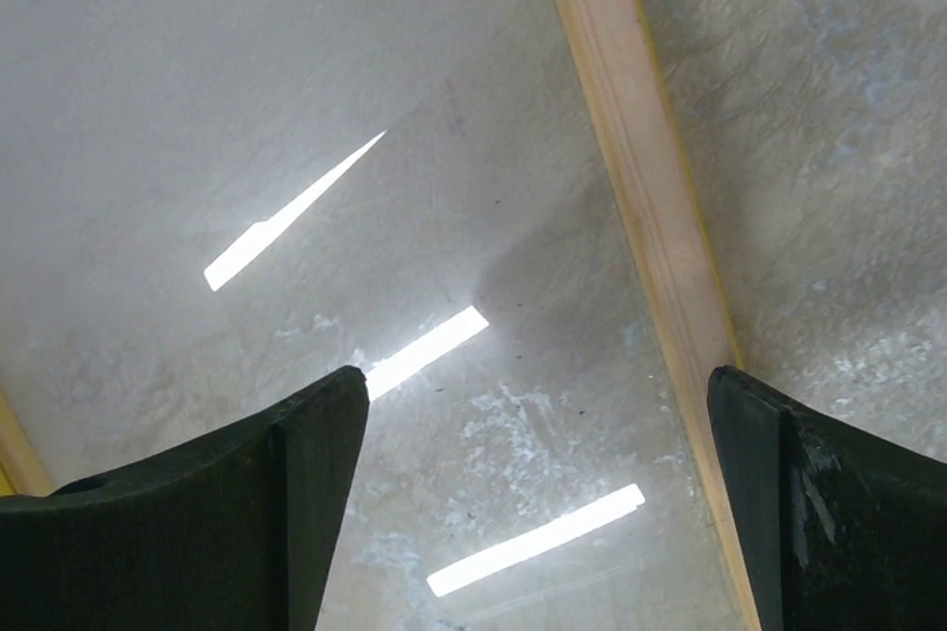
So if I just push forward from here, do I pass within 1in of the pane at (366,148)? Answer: no
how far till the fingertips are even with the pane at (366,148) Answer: around 3.0in
